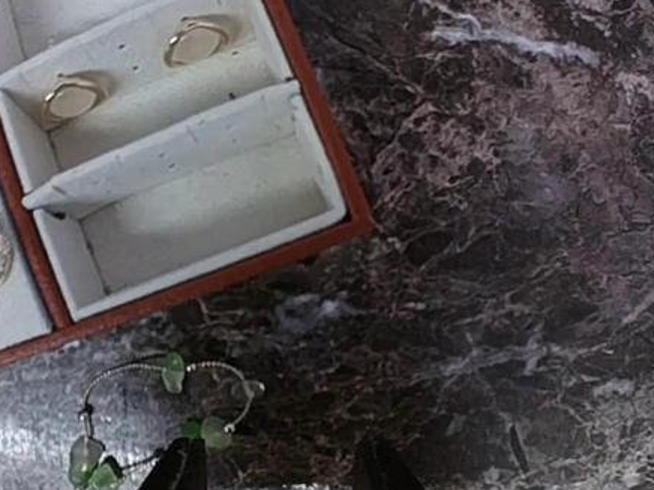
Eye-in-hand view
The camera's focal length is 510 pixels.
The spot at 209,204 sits 107 millimetres from the camera.
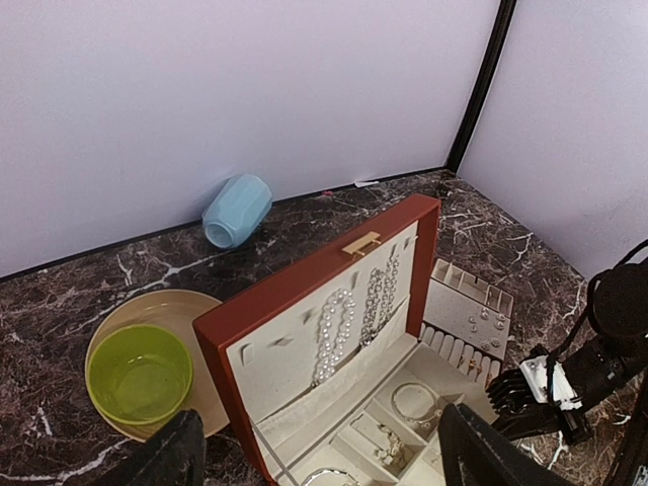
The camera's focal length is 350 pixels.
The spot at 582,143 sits 618 millimetres from the camera.
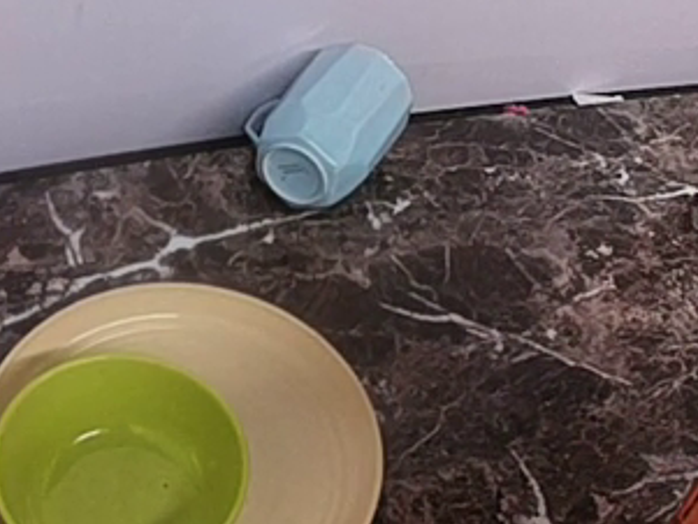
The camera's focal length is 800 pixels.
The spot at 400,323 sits 488 millimetres from the camera.
